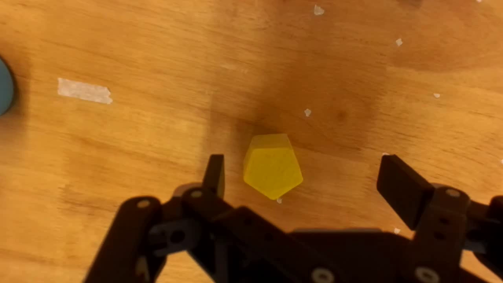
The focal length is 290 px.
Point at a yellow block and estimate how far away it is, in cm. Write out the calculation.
Position in the image: (273, 168)
Opposite edges: (243, 176), (295, 156)
Size in pixels = sqrt((295 - 243)**2 + (176 - 156)**2) = 56 px
Physical size ~ 3.6 cm
Distance from the camera = focal length * physical size / size in pixels = 290 * 3.6 / 56 = 18.6 cm
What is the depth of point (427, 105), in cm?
21.1
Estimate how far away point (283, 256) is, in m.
0.075
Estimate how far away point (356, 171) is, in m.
0.225
